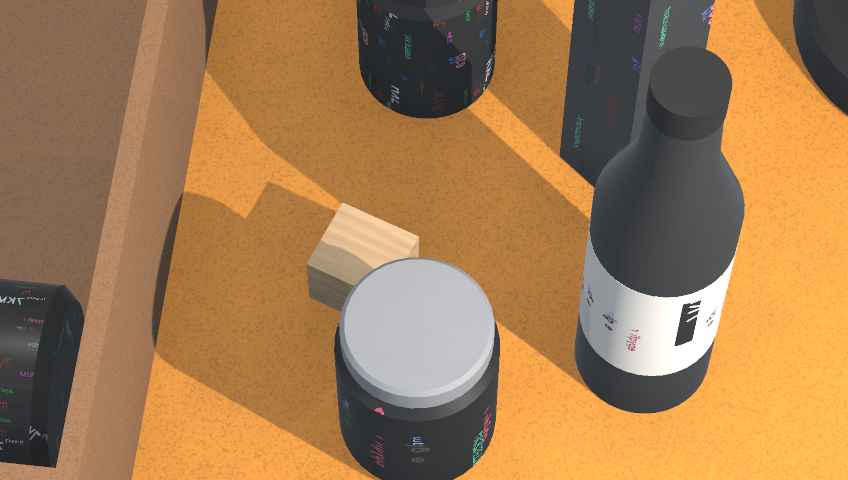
Looking through the camera, the bottle at (661, 243) is about 38.1 inches away.
The z-distance from the camera to the spot at pixel (382, 470) is 42.1 inches.
From where the picture was taken, the block at (354, 253) is about 43.3 inches away.
The photo places the jar at (417, 370) at a depth of 39.5 inches.
The spot at pixel (145, 206) is at a depth of 41.3 inches.
Along the camera's viewing axis, the spot at pixel (663, 41) is 40.7 inches out.
